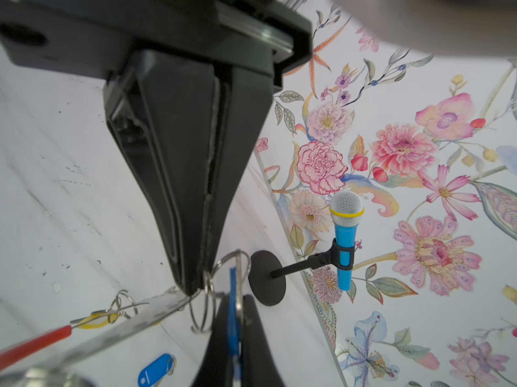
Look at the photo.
how far r the fingers from the blue-tagged key @ <160, 368>
[m]
0.310m.
